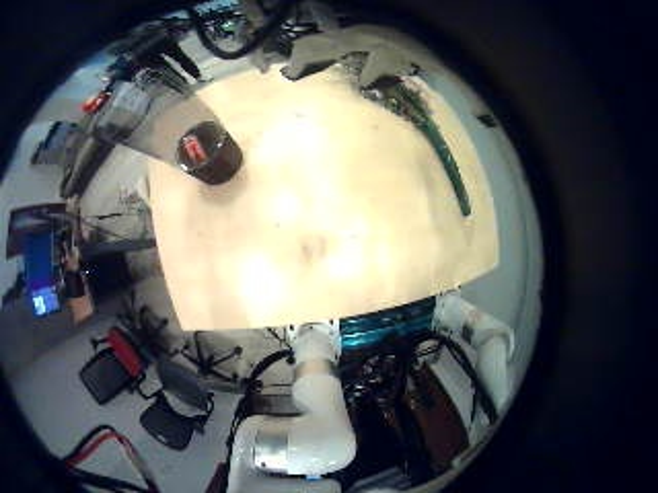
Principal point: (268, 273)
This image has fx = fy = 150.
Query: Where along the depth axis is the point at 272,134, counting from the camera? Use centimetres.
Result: 27.2 cm or so.
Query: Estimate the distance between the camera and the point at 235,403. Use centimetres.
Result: About 127.4 cm from the camera.
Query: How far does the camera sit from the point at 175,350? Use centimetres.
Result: I'd estimate 147.7 cm.
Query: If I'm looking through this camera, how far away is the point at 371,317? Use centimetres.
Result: 36.7 cm, roughly.
